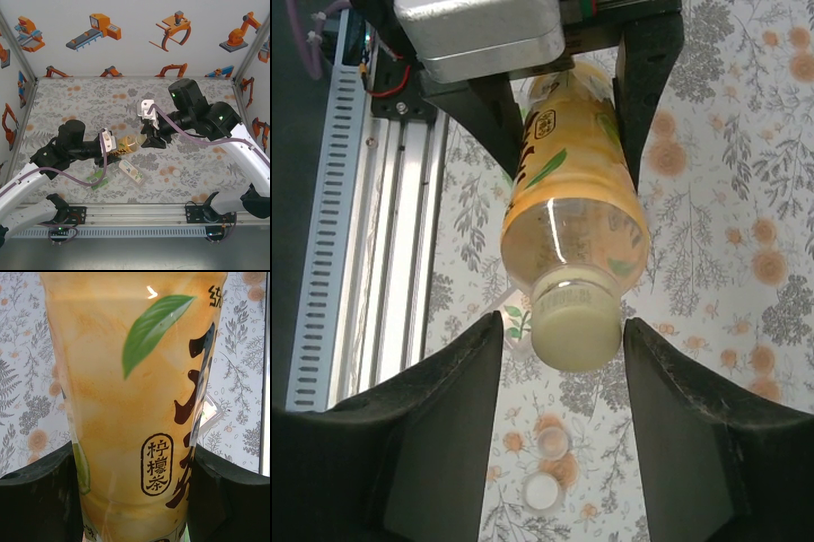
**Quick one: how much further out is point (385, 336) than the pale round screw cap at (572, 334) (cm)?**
33.3 centimeters

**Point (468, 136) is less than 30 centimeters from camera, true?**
No

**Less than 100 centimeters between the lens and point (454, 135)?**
Yes

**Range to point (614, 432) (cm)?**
46.8 centimeters

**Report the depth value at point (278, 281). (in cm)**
48.0 centimeters

